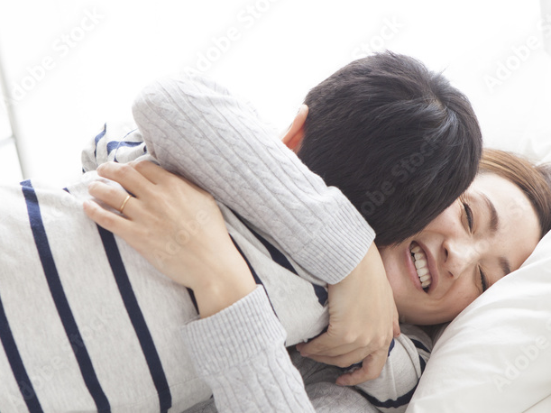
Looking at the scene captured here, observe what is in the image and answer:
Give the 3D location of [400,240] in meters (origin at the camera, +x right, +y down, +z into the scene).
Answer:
(0.18, 0.05, 1.08)

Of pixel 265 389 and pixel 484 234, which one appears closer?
pixel 265 389

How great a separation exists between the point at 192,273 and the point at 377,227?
11.3 inches

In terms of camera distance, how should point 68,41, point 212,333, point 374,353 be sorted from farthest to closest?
1. point 68,41
2. point 374,353
3. point 212,333

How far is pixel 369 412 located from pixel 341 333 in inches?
7.1

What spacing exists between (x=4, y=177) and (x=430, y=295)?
181 cm

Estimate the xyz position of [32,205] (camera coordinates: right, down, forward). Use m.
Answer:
(-0.30, 0.00, 0.95)

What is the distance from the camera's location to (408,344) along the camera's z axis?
45.9 inches

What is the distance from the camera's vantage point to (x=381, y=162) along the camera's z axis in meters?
1.00

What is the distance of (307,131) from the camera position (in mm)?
1080

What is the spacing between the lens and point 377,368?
1071 millimetres

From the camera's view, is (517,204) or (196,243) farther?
(517,204)

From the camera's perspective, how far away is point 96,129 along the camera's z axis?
8.38 feet

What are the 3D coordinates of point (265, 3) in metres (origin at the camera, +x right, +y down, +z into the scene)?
(-0.03, -0.58, 2.22)

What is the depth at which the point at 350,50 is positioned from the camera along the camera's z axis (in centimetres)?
218

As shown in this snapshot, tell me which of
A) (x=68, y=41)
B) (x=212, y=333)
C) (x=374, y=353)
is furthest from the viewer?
(x=68, y=41)

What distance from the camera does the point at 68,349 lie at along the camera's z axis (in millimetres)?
894

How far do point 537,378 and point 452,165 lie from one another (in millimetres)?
316

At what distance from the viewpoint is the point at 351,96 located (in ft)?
3.38

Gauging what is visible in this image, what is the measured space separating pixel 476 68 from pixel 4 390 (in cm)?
114

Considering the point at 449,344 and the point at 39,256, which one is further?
the point at 449,344

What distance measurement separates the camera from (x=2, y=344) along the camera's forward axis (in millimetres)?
886

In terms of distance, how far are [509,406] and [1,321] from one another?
667 mm
